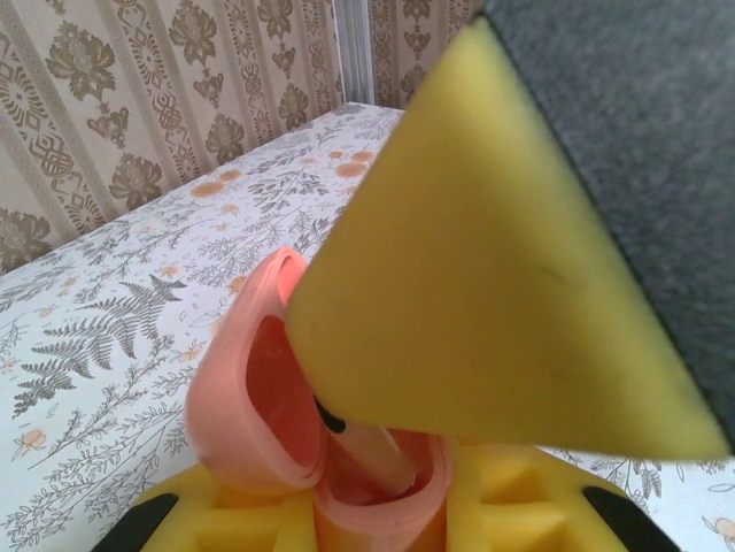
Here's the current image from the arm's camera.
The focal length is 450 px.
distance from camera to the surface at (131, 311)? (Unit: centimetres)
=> around 38.9 centimetres
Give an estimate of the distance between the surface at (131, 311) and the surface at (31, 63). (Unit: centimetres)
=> around 26.3 centimetres
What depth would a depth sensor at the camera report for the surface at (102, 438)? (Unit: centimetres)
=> around 28.9 centimetres
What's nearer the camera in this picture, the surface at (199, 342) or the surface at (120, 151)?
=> the surface at (199, 342)
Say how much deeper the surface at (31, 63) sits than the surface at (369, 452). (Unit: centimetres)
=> around 36.0 centimetres
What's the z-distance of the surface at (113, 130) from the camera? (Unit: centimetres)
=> around 50.2 centimetres
